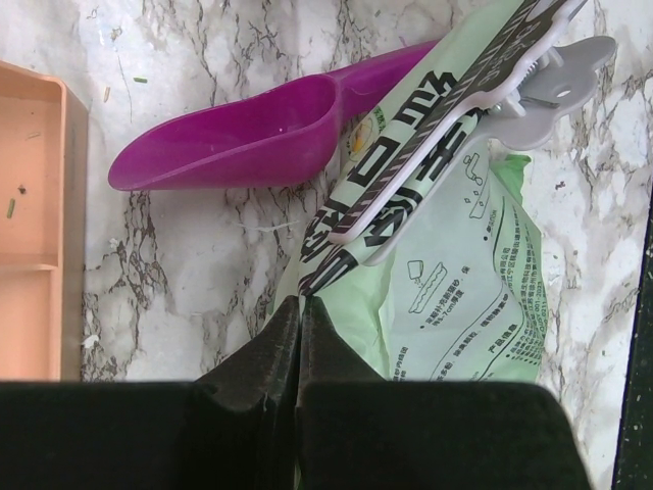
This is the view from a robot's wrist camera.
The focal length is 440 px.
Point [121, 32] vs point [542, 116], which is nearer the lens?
point [542, 116]
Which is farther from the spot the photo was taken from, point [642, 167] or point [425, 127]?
point [642, 167]
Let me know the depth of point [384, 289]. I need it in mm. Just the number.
168
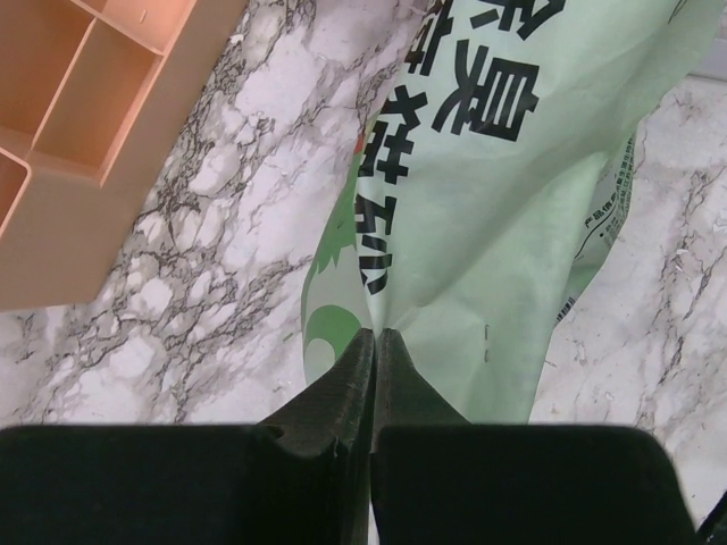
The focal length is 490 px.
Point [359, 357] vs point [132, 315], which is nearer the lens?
point [359, 357]
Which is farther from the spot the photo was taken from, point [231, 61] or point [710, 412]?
point [231, 61]
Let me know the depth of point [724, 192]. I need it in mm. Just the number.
265
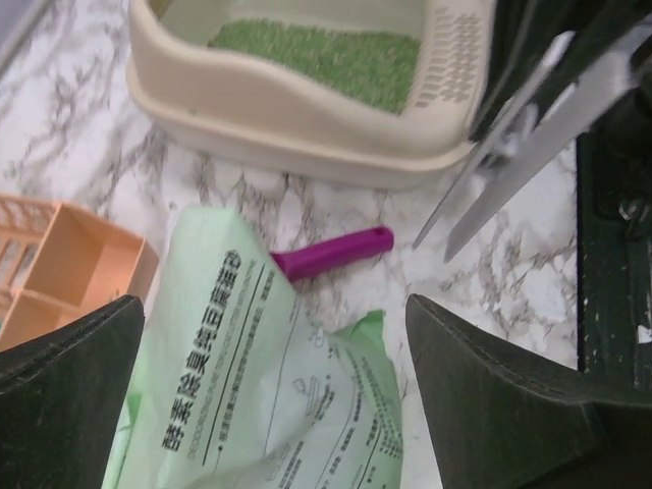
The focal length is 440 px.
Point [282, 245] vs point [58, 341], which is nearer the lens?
point [58, 341]
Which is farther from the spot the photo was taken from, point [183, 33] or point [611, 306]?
point [183, 33]
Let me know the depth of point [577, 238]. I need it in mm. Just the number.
466
